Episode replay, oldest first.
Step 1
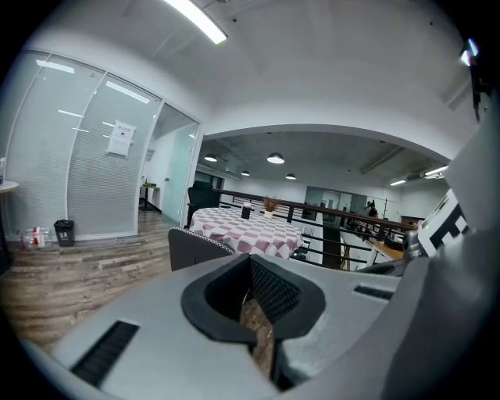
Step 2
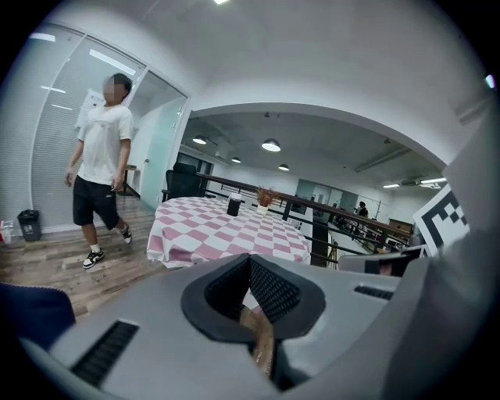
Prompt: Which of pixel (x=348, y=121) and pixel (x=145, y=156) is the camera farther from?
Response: pixel (x=145, y=156)

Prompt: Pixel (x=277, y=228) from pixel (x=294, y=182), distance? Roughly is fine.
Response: 5.3 meters

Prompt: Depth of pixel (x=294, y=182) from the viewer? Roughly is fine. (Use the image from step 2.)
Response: 5.6 meters

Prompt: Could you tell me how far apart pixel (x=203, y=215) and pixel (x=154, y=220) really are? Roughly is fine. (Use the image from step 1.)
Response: 2.3 meters

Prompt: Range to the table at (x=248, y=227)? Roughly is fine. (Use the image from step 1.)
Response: 0.8 meters

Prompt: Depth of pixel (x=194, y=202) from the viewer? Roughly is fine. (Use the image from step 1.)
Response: 1.8 meters

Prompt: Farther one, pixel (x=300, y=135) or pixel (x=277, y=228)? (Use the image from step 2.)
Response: pixel (x=300, y=135)

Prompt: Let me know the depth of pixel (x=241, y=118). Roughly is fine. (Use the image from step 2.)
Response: 3.7 meters

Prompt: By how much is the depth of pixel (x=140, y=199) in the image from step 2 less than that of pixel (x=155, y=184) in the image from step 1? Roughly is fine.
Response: 0.6 meters

